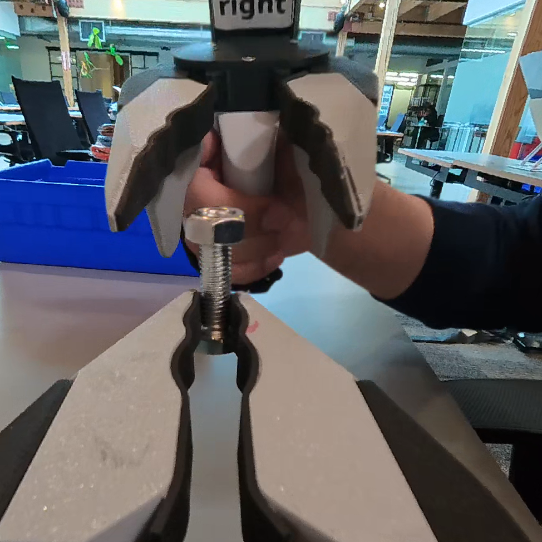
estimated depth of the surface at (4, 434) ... 7.3 cm
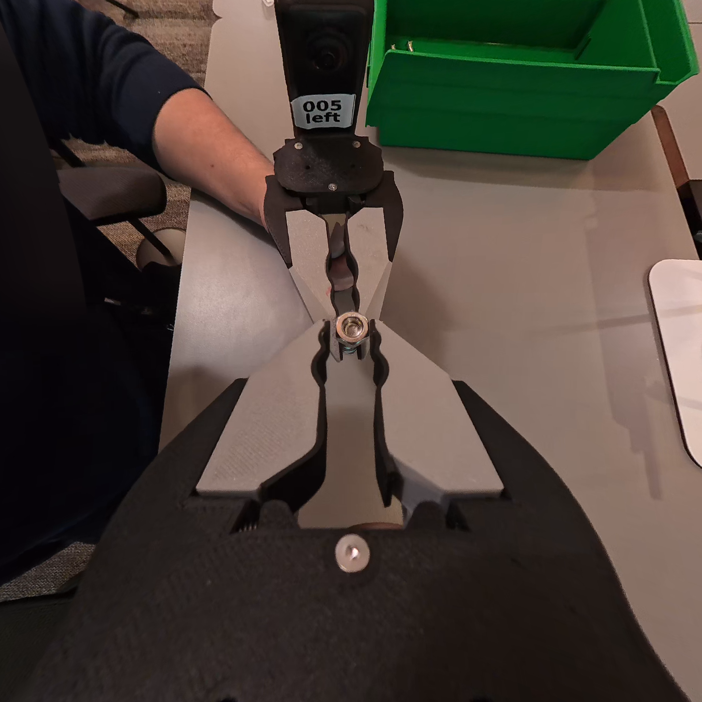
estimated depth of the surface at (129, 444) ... 33.0 cm
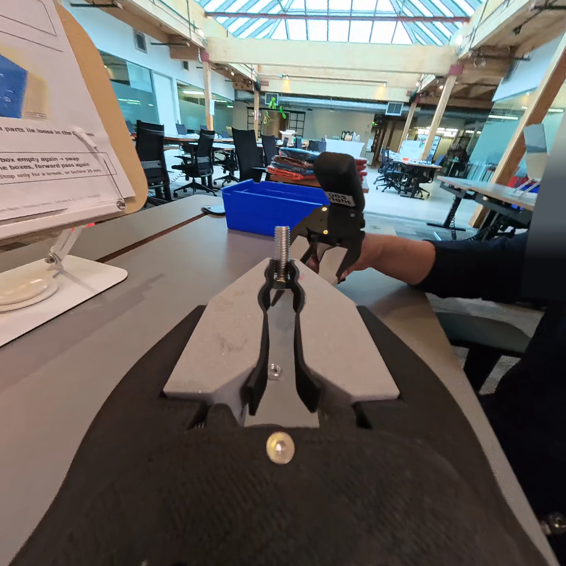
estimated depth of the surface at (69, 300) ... 33.0 cm
